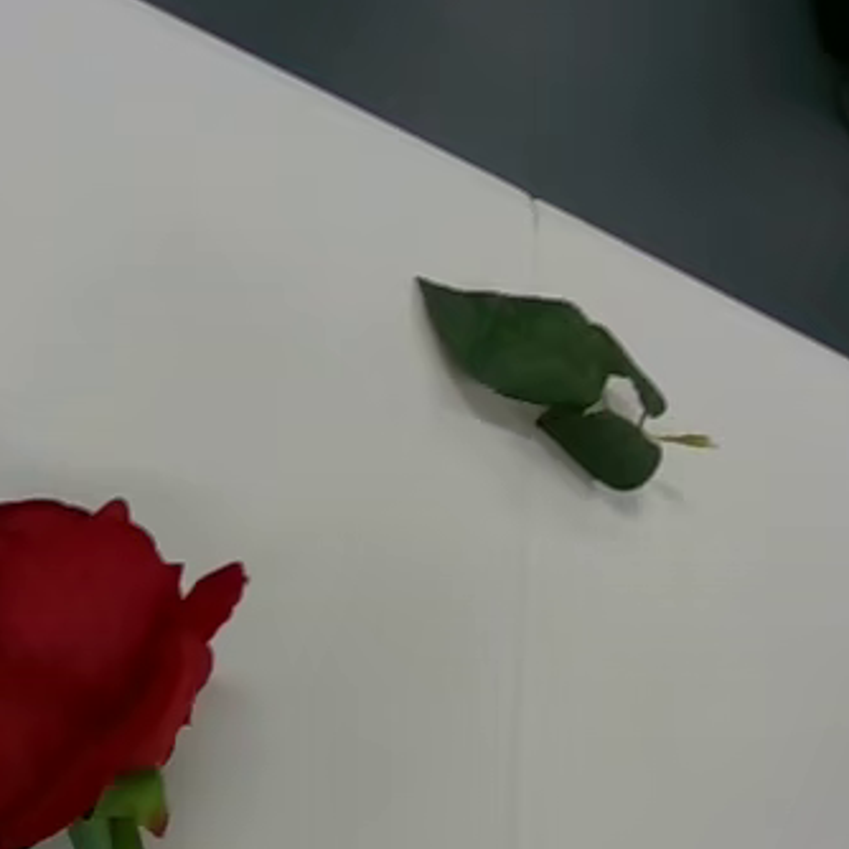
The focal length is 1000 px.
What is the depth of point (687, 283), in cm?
43.1
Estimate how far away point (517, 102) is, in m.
1.639
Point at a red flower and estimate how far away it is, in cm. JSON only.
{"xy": [16, 692], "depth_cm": 18.0}
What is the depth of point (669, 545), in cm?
36.8
